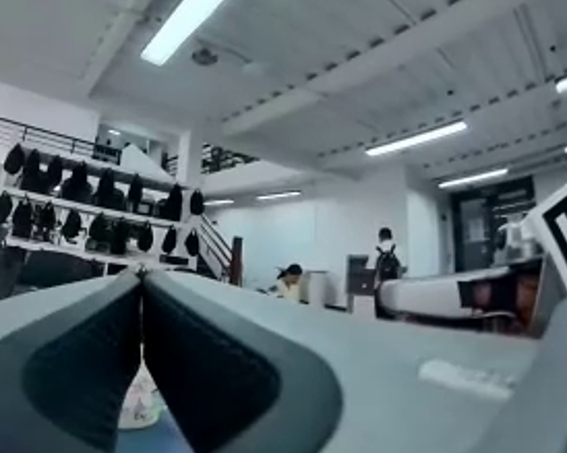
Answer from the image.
Assess if the spot at pixel 121,17 is at a larger distance from the camera than the spot at pixel 11,81. (Y/N) N
How far is the spot at pixel 85,100 from where the picture was taken, in m? Leave out the unit. 2.77
Need the closer of the spot at pixel 162,67 and the spot at pixel 48,5 to the camera. spot at pixel 48,5
